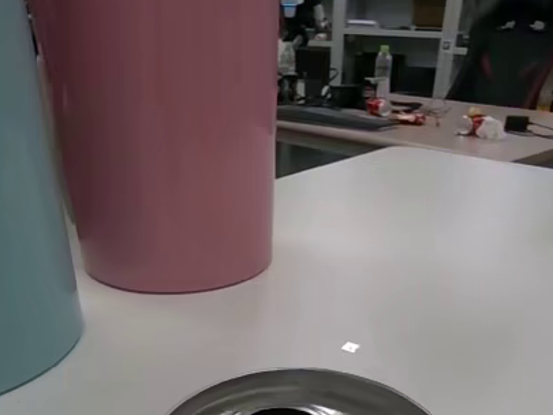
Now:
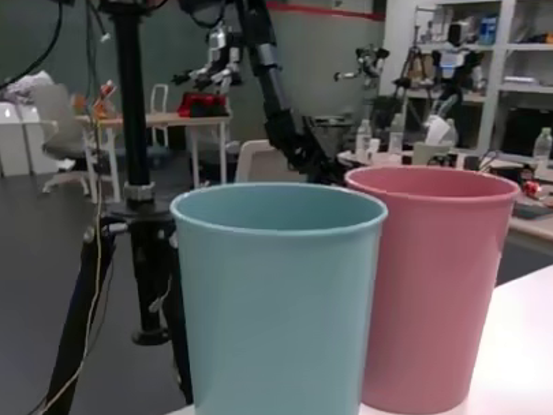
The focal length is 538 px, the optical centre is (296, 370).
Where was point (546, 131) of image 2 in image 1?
[385, 50]
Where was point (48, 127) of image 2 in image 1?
out of view
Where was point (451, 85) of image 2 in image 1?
[294, 26]
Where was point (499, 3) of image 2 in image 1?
out of view
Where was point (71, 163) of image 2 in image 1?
out of view
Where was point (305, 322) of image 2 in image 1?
out of view
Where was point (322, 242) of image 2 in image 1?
out of view
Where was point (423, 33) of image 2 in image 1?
out of view
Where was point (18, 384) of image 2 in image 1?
out of view
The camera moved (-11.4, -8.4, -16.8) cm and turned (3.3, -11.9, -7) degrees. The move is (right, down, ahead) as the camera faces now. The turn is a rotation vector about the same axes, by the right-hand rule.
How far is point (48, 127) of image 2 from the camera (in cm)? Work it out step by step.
Match in image 1: out of view, so can't triangulate
Estimated depth ≈ 554.3 cm
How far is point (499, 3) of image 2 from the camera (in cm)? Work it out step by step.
Match in image 1: out of view, so can't triangulate
Estimated depth ≈ 646.7 cm
